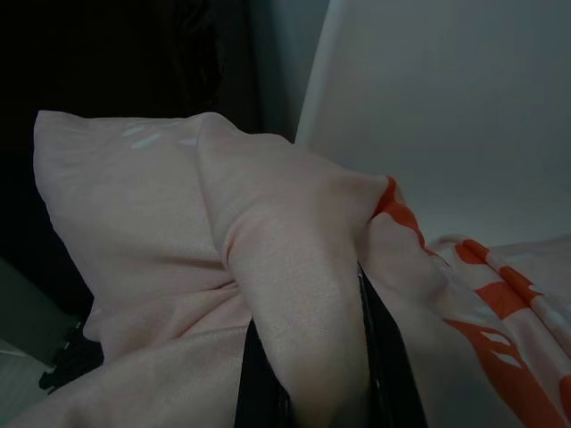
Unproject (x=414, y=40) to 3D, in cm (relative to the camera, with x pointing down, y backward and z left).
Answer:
(-18.8, -39.3, -13.6)

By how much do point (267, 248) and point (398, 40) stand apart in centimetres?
39.2

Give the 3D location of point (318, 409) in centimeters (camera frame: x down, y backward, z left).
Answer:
(3.3, -6.2, -0.5)

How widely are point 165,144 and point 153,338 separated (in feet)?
0.27

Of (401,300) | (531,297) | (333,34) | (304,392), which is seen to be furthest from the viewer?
(333,34)

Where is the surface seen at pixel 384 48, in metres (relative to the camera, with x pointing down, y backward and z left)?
(-0.179, -0.394, -0.104)

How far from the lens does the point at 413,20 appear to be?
1.260 feet

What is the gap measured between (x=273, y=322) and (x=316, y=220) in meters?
0.03

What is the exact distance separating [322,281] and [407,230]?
0.08 meters

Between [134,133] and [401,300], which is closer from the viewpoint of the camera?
[401,300]

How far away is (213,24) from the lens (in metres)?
0.40

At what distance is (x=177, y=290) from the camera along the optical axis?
0.13 m

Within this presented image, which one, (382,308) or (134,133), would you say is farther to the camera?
(134,133)

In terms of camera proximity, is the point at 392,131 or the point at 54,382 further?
the point at 54,382

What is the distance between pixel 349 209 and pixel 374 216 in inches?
1.02

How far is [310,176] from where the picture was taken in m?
0.11

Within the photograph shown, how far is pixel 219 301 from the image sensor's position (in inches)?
4.78

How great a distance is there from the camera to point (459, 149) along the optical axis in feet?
1.47

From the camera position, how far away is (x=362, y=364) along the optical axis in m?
0.07

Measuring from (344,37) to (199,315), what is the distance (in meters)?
0.35

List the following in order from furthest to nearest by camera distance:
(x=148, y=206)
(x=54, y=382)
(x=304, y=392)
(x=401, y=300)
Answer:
(x=54, y=382)
(x=148, y=206)
(x=401, y=300)
(x=304, y=392)

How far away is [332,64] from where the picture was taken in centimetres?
39.3

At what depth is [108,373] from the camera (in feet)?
0.35
